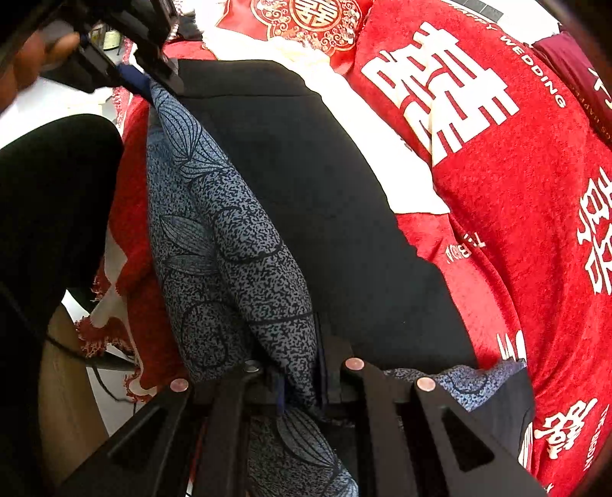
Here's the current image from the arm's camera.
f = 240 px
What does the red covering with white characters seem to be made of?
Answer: Fabric
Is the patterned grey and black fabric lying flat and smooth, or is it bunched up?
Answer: Bunched up
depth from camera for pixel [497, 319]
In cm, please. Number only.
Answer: 24.3
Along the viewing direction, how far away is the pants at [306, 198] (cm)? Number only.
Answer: 15.1
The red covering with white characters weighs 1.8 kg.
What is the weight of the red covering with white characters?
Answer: The red covering weighs 1.8 kg.
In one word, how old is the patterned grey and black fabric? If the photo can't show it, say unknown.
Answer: Unknown
